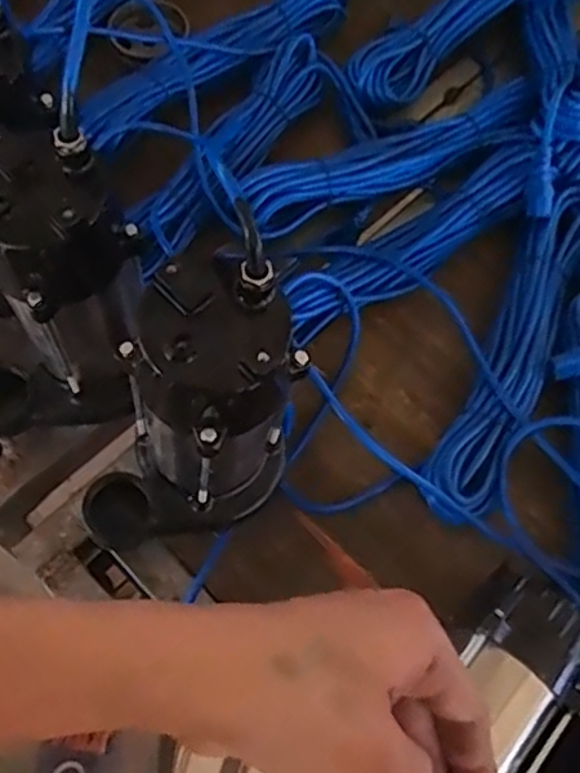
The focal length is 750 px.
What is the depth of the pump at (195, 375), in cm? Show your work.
Endpoints: (243, 200), (158, 536)
Physical size ≈ 22.6 cm
Apparent size = √((243 - 158)² + (536 - 200)²) = 347 px
Distance = focal length × physical size / apparent size = 750 × 22.6 / 347 = 48.8 cm
